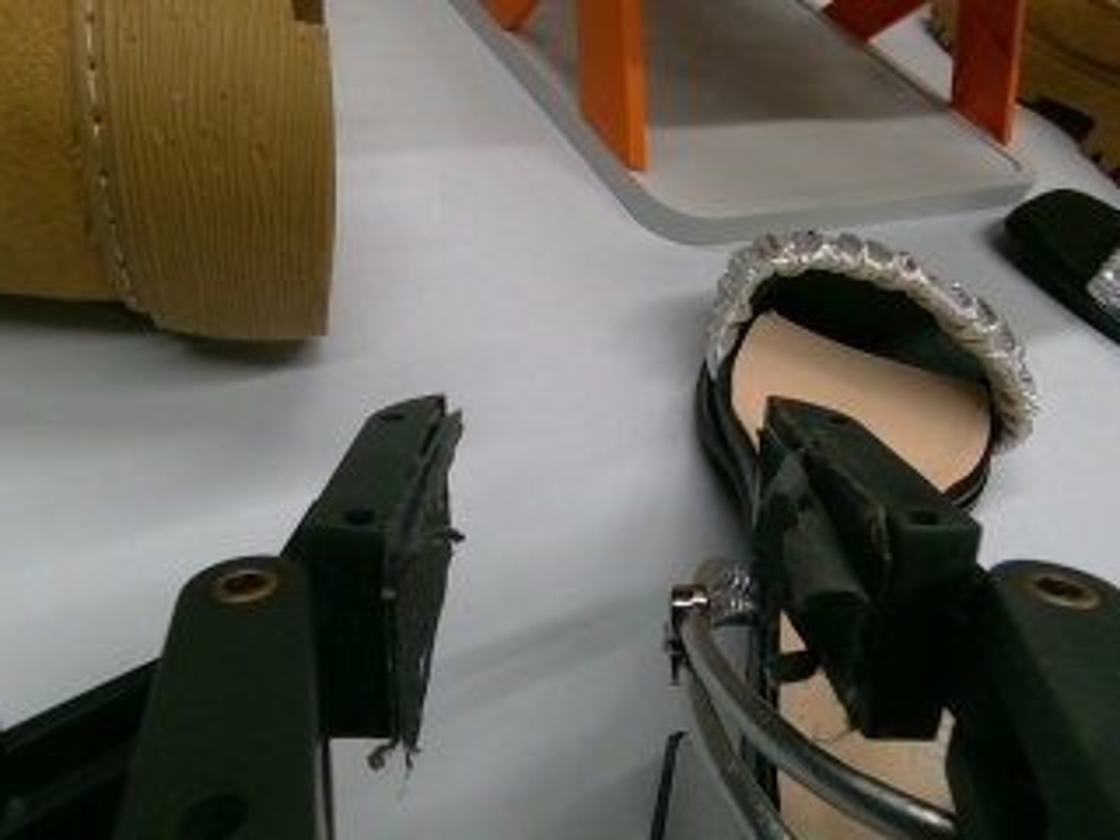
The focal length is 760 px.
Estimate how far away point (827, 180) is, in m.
0.321
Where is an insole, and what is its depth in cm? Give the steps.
Position in the image: (925, 411)
Edge pixels: (737, 367), (985, 454)
Size in the image = √((985 − 737)² + (454 − 367)²) = 263 px
True size ≈ 7.5 cm
Distance = focal length × true size / size in the image = 760 × 7.5 / 263 = 21.7 cm
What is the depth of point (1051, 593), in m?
0.068
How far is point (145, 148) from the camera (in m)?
0.138
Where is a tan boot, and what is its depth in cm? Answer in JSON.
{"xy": [71, 148], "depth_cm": 14.0}
